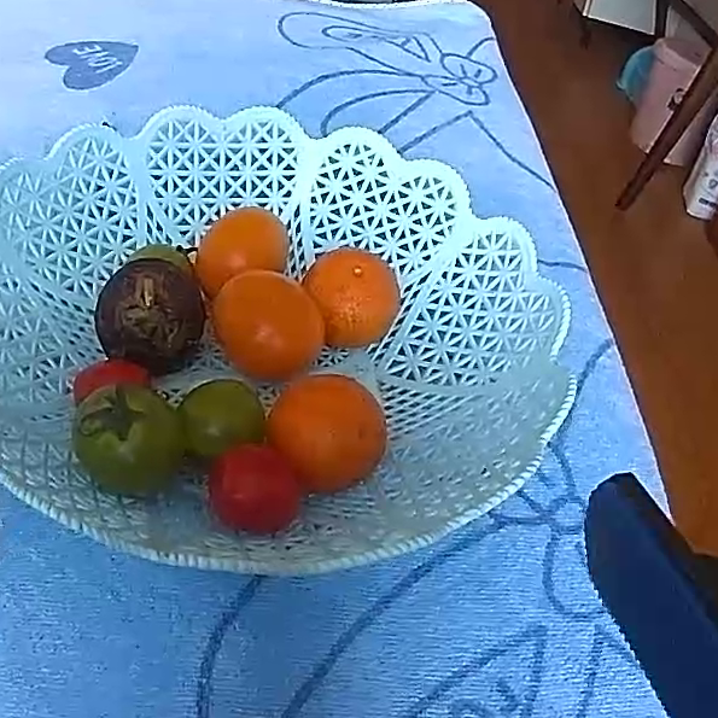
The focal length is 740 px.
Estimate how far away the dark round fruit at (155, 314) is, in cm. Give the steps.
Physical size: about 3.8 cm
Edges: (100, 293), (201, 333)
Size in the image = sqrt((201 - 100)^2 + (333 - 293)^2) = 109 px
Depth = focal length * physical size / size in the image = 740 * 3.8 / 109 = 25.8 cm
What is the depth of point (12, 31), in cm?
49.5
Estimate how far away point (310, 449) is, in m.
0.222
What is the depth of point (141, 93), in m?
0.431
